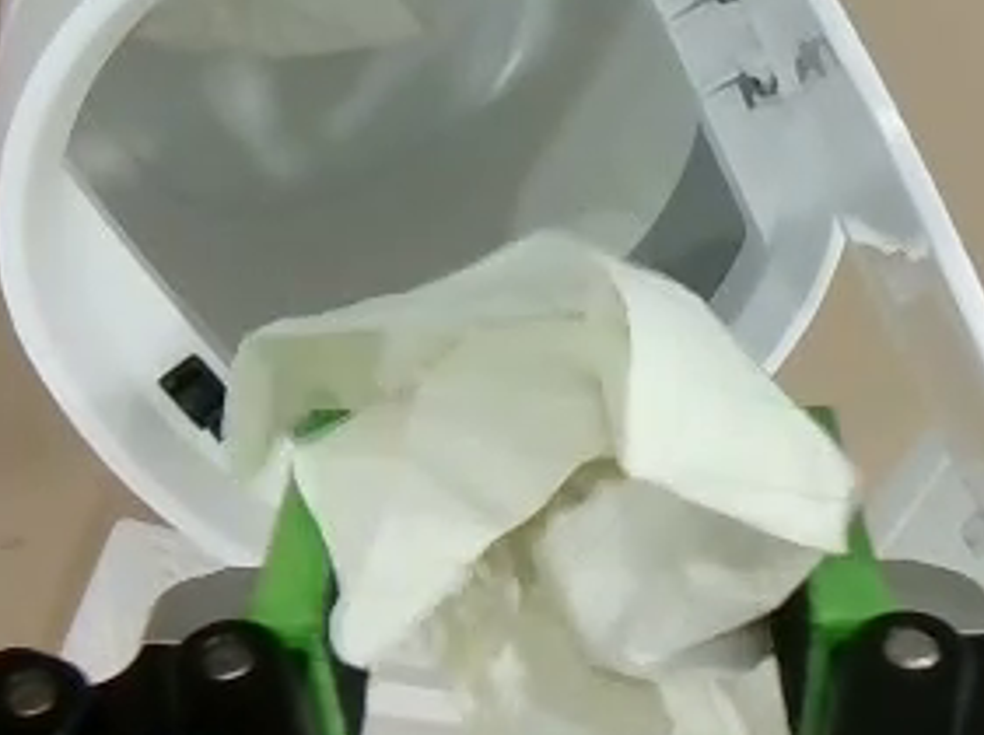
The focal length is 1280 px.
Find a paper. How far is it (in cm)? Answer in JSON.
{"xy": [565, 491], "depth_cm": 11.6}
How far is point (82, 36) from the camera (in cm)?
14.8
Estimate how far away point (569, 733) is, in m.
0.123
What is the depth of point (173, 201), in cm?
28.9
